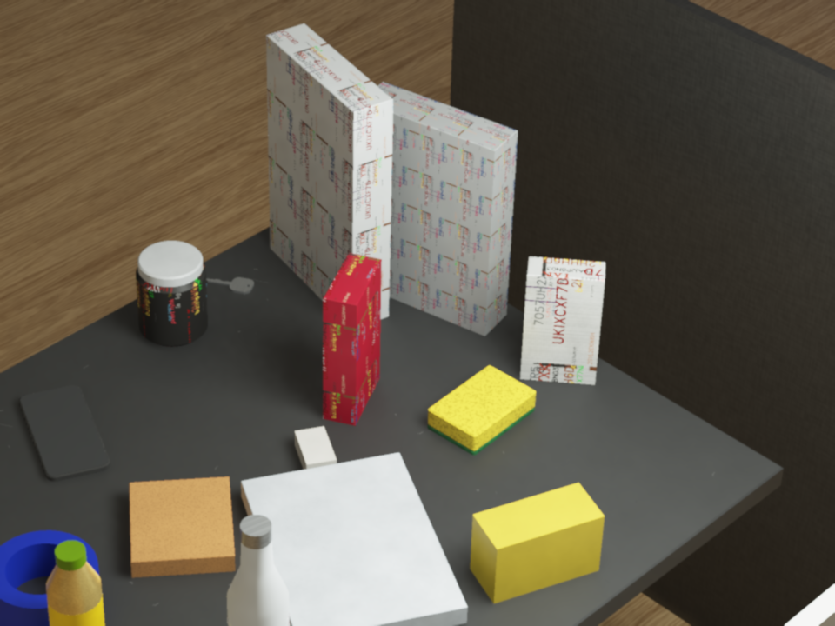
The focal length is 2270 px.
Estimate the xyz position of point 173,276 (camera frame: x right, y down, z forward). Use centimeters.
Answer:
(-28.5, -4.2, 265.7)

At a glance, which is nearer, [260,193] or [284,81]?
[284,81]

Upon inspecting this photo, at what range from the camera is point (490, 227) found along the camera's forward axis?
2652 mm

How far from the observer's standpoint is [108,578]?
2408mm

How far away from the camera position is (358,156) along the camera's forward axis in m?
2.603

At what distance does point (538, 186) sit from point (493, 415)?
1.800 ft

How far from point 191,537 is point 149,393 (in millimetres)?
278

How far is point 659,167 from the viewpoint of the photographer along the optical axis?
2866 mm

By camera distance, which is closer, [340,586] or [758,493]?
[340,586]

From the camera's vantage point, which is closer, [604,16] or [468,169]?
[468,169]

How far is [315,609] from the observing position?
7.691ft

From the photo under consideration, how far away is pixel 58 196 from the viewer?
402.6cm

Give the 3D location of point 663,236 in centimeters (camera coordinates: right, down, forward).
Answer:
(31.5, -9.9, 291.7)

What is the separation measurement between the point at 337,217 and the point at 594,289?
1.058 ft

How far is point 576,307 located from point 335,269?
1.019ft

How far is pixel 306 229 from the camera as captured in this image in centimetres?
277.1

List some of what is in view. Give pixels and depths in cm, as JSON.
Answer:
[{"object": "jar", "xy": [171, 294], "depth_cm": 266.6}]

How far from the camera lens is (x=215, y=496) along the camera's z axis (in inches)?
97.59
